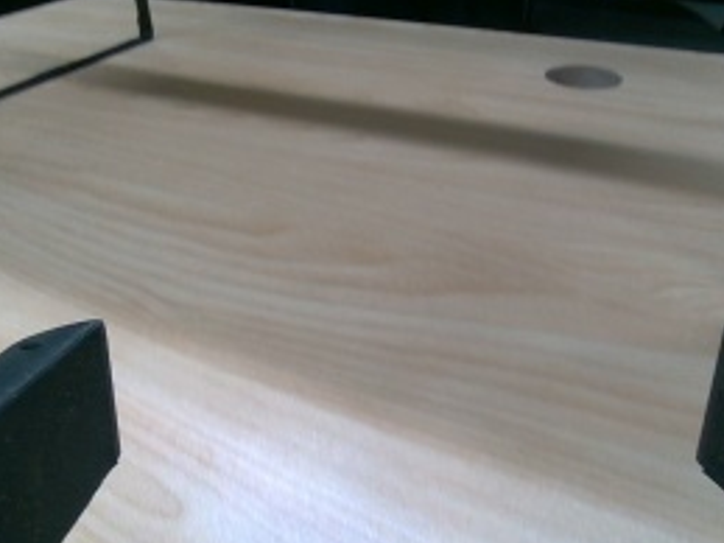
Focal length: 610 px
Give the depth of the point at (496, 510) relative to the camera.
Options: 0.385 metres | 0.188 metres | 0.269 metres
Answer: 0.188 metres
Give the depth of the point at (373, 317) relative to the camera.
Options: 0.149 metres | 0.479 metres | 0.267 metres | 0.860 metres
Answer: 0.267 metres
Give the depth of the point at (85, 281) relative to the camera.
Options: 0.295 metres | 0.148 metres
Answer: 0.295 metres
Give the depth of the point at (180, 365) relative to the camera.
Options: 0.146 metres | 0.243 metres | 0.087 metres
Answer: 0.243 metres
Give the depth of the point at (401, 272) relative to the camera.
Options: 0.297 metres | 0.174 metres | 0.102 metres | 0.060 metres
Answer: 0.297 metres
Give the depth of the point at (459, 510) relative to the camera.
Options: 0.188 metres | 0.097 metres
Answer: 0.188 metres
